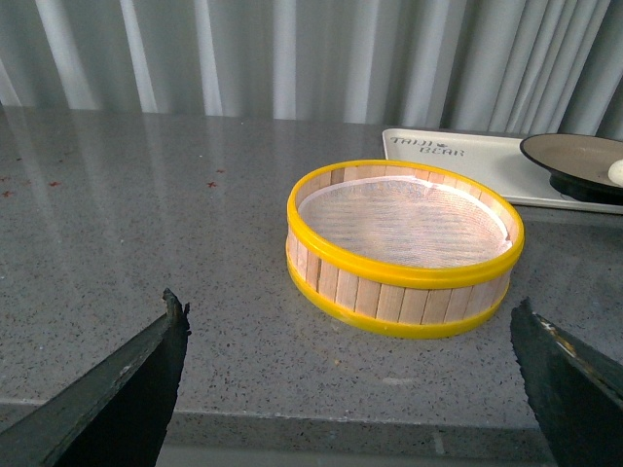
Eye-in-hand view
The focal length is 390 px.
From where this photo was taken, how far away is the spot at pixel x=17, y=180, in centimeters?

approximately 52.1 cm

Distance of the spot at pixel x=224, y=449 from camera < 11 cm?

no

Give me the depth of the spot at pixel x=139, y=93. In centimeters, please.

approximately 78.8 cm

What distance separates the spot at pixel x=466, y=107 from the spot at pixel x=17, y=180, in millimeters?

approximately 774 mm

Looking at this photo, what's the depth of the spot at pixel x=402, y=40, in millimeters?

approximately 728 mm

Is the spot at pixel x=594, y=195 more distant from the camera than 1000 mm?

no

